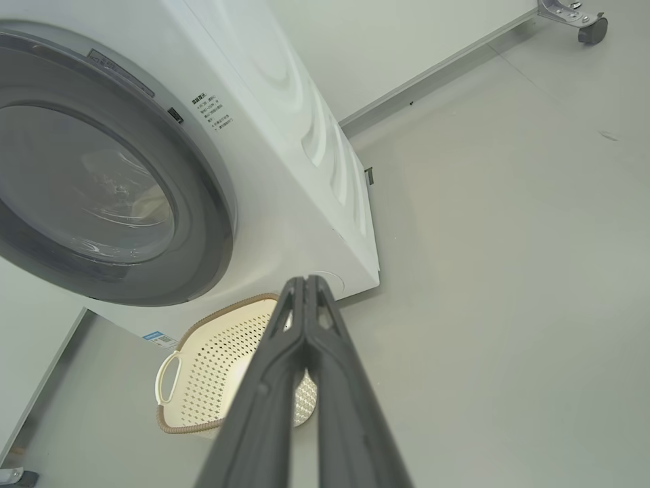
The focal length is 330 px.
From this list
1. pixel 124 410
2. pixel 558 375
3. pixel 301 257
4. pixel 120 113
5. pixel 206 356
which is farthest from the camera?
pixel 124 410

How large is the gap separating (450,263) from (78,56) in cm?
59.8

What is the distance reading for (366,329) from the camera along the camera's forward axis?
0.619m

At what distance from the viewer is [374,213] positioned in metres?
0.815

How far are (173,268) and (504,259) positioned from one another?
547 mm

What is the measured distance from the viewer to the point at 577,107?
2.232 feet

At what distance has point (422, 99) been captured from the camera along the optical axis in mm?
1032

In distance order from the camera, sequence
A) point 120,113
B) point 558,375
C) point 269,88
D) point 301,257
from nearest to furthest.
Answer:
point 120,113
point 558,375
point 269,88
point 301,257

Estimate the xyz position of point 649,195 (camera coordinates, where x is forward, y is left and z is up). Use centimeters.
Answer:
(49.8, -47.5, 7.1)

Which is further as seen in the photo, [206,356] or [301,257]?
[206,356]

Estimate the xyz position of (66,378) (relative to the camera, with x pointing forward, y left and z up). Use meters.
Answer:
(1.201, 0.982, -0.511)

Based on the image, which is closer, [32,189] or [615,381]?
[615,381]

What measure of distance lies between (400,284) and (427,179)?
0.942 ft

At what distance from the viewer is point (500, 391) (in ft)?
1.462

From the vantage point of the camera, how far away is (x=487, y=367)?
1.549 feet

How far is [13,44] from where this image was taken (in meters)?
0.296

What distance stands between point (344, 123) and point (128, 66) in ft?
2.489

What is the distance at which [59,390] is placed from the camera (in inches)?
45.98

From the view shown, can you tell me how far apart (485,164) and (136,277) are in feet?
2.376

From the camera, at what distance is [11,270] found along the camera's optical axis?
1133mm

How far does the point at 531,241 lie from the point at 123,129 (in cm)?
60.8

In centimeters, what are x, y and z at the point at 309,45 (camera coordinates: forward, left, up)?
(88.6, 4.2, 53.0)
